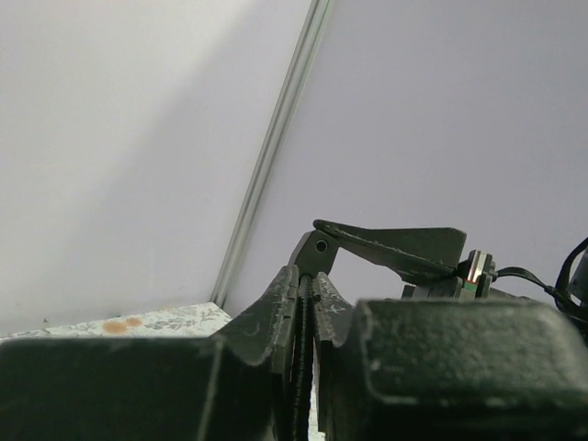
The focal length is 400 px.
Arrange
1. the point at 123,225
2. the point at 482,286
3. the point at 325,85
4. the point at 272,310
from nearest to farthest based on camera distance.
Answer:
the point at 272,310 → the point at 482,286 → the point at 123,225 → the point at 325,85

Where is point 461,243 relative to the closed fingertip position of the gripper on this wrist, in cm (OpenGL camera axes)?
(8.4, 0.9, -5.4)

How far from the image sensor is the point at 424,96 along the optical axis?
68.4 centimetres

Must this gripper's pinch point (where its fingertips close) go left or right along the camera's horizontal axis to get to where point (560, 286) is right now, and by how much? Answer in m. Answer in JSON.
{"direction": "right", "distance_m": 0.164}

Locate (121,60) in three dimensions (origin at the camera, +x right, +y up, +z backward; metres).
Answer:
(-0.252, 0.235, -0.589)

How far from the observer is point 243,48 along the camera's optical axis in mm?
735

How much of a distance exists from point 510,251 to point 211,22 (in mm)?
609

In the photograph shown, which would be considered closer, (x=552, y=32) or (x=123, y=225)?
(x=552, y=32)

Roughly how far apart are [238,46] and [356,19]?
9.52 inches

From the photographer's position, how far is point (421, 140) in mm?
683

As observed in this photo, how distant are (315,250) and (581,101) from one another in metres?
0.55

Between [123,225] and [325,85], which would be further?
[325,85]

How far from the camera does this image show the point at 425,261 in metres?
0.20

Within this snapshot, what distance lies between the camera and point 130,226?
707 millimetres

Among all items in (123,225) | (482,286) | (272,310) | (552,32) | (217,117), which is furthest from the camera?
(217,117)

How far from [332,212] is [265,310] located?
69.2 centimetres

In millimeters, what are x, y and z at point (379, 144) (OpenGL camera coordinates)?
(160, 141, -730)

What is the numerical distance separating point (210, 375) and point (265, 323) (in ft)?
0.19

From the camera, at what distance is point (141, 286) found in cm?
77.3

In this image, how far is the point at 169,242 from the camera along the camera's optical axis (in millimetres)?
782

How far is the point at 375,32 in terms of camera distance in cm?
74.6

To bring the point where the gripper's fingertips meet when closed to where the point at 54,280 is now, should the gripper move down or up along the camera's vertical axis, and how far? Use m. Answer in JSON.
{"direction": "down", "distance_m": 0.076}

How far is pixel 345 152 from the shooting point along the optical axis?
0.77 m

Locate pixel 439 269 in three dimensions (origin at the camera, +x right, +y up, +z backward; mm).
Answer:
(76, -25, -201)

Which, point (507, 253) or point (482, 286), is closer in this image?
point (482, 286)

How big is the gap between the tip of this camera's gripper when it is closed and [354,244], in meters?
0.07

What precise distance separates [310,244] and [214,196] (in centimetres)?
64.4
